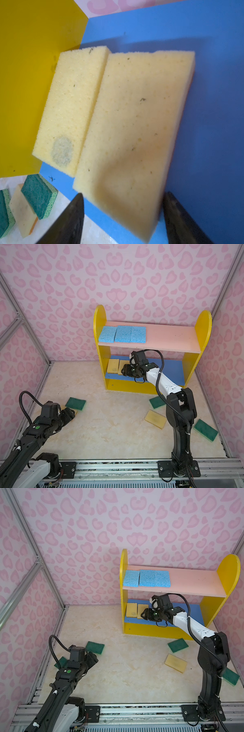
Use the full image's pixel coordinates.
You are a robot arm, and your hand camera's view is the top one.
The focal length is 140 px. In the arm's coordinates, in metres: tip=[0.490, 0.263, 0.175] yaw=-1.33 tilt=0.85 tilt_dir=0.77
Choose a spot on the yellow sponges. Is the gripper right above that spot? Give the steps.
Yellow sponges: at (129, 126)
Spot straight below the gripper: (121, 200)
Error right in the picture ≈ 0.010 m
Error up in the picture ≈ 0.047 m
Picture right, in the arm's axes = (cos(yaw), sin(yaw)) = (cos(-1.33), sin(-1.33)) = (0.238, -0.971)
Picture up, in the arm's axes = (-sin(yaw), cos(yaw)) = (0.971, 0.238)
Move = error right × picture right + error up × picture up = 0.010 × (0.238, -0.971) + 0.047 × (0.971, 0.238) = (0.048, 0.001) m
Goal = tip + move = (0.490, 0.263) + (0.048, 0.001) = (0.538, 0.264) m
Distance to move = √(0.048² + 0.001²) = 0.048 m
Lined up (within 0.02 m)? 0.048 ≥ 0.02, so no
